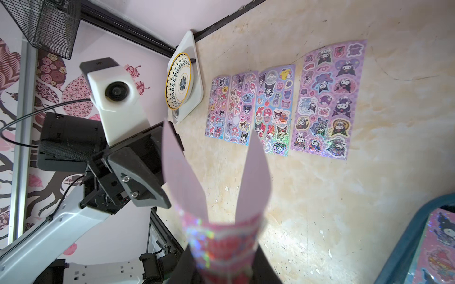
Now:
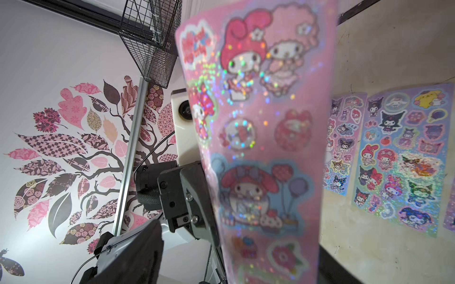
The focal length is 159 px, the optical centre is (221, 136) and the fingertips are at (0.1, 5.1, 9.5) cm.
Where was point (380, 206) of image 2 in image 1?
[264, 146]
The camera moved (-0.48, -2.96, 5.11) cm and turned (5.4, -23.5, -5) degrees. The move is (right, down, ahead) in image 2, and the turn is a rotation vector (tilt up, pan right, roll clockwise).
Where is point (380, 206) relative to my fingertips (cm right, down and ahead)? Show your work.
In image 1: (264, 146)
Lens distortion: small
Without the rotation = (264, 146) rotated by (-5.4, 23.5, 5) degrees = (347, 174)
Shift in x = 347 − 380 = -33 px
Pixels from centre = 347 − 221 = 126 px
Depth = (focal length × move right − pixels from centre × move ahead) ÷ shift = (159 × (-0.48) − 126 × 5.11) ÷ (-33) = (-76.32 − 643.86) ÷ (-33) = -720.18 ÷ (-33) = 21.8 cm
Right of the camera ≈ 21.8 cm
Down from the camera ≈ 9.0 cm
From the fingertips = (right, down, depth) − fingertips = (21.8, 9.0, 21.8) − (0.1, 5.1, 9.5) = (21.7, 3.9, 12.3) cm
Would closing now pinch that exact spot? no
